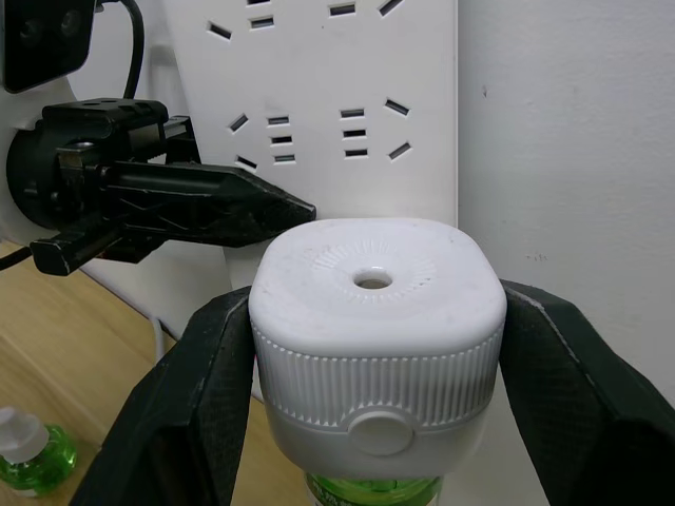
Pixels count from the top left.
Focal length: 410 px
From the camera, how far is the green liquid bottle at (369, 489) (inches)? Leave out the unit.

3.8

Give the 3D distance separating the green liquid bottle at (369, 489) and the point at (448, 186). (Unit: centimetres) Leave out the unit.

9.3

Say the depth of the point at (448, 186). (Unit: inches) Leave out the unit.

5.4

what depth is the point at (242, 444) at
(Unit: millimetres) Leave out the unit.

80

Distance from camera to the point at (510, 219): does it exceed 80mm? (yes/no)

Yes

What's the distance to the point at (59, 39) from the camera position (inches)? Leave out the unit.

5.1

